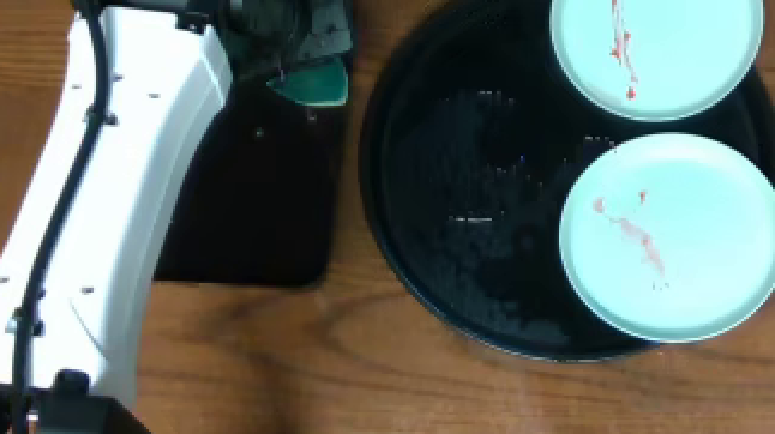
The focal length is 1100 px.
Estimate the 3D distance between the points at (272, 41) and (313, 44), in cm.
5.4
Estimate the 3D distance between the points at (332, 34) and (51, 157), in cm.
25.6
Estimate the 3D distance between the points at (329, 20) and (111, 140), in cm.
24.8
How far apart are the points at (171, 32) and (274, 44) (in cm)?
15.7
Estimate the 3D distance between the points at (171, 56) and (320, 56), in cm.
21.0
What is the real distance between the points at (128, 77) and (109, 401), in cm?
14.9
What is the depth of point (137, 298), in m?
0.47
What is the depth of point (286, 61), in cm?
70.0
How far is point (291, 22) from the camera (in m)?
0.66
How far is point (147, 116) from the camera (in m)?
0.48
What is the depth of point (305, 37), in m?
0.70
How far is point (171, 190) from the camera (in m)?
0.50
